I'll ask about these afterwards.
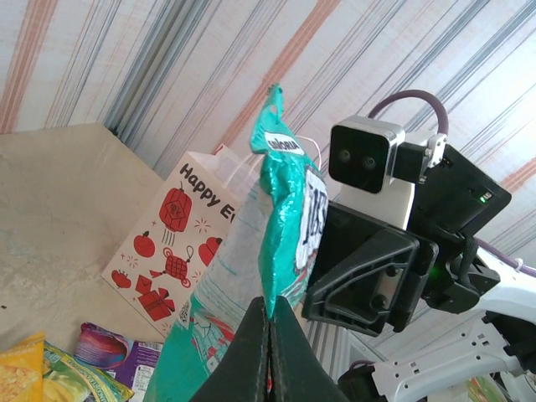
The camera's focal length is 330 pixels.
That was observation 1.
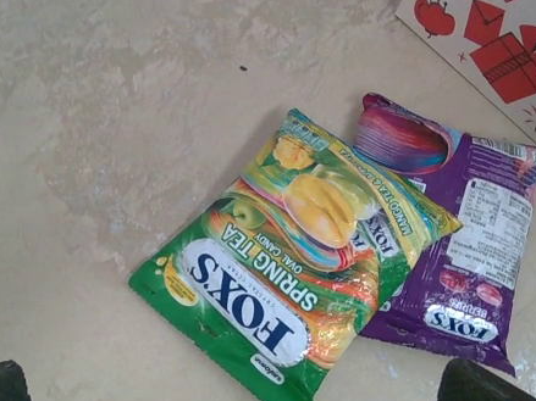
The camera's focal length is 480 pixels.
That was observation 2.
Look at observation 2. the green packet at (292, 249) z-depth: 284 mm.
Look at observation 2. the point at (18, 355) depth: 285 mm.
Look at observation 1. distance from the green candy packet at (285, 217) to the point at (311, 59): 683 mm.
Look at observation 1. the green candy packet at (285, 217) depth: 91 mm.
